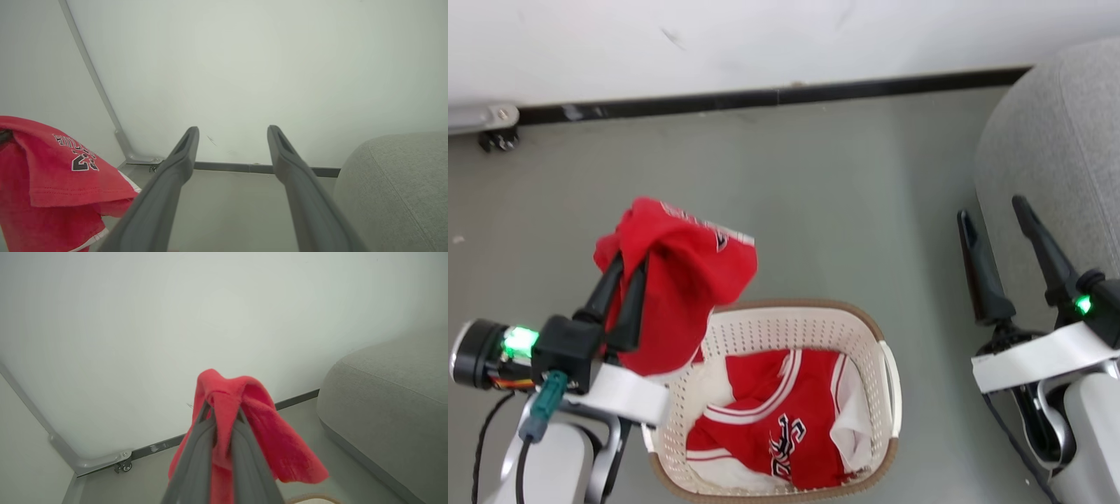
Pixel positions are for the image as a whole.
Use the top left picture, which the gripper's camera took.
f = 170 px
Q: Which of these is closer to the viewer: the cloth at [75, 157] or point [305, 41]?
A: the cloth at [75, 157]
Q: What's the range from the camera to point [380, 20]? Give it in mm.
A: 443 mm
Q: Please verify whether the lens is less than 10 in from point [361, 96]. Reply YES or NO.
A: NO
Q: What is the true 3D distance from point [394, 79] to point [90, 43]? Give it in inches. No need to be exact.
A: 46 in
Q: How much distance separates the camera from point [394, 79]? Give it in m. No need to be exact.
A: 0.51 m
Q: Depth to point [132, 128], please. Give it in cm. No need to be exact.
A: 92 cm
